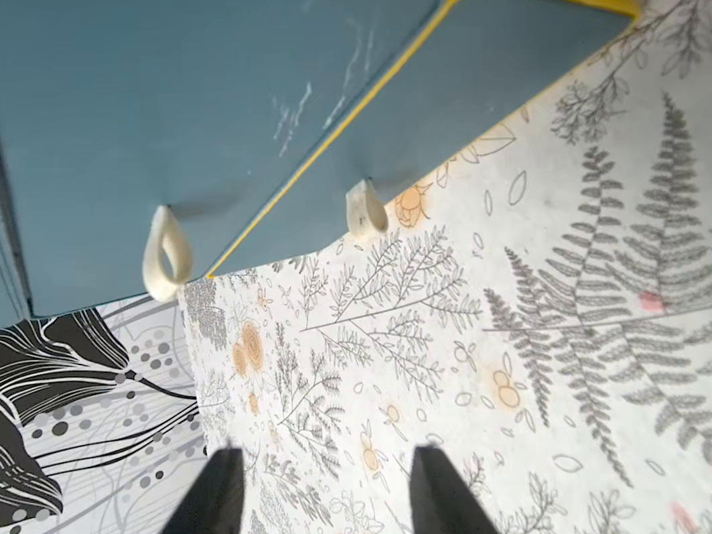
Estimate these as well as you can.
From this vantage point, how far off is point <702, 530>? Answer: 0.144 m
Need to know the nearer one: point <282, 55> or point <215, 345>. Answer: Point <282, 55>
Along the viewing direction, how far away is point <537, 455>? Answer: 0.183 m
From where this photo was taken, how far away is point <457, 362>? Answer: 0.206 m
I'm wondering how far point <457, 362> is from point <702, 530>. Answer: 0.088 m
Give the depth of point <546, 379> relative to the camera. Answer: 0.172 m
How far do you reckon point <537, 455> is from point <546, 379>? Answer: 0.030 m
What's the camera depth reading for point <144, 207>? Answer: 0.114 m
